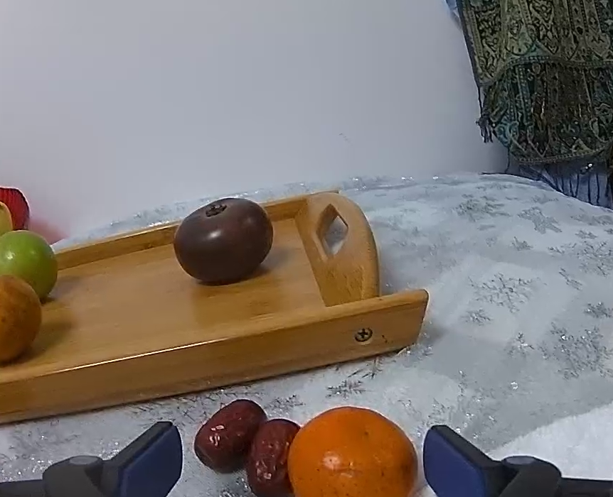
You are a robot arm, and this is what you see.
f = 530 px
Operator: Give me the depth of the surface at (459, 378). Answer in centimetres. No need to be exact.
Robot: approximately 22 centimetres
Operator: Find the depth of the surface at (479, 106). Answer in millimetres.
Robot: approximately 816 millimetres
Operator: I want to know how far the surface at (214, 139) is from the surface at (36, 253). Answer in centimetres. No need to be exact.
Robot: approximately 46 centimetres
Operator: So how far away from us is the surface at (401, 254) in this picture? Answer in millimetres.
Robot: approximately 367 millimetres
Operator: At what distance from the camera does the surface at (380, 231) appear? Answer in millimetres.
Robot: approximately 423 millimetres
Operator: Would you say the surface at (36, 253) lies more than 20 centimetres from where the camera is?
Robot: yes
